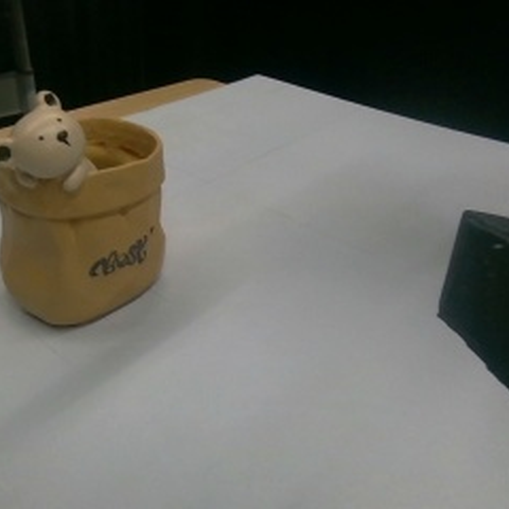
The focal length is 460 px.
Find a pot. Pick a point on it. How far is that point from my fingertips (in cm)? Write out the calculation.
Where the fingertips would meet: pixel (212, 235), depth ≈ 10.8 cm
Pot: pixel (79, 223), depth ≈ 19.3 cm
Ahead = object depth - fingertip depth = 19.3 - 10.8 = 8.5 cm
Right of the fingertips ≈ -5.2 cm
Down from the fingertips ≈ -0.9 cm
Total distance = √(ahead² + right² + down²) = √(8.5² + (-5.2)² + (-0.9)²) = 10.0 cm
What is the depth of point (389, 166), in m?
0.401
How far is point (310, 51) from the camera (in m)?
1.209
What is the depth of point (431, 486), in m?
0.166
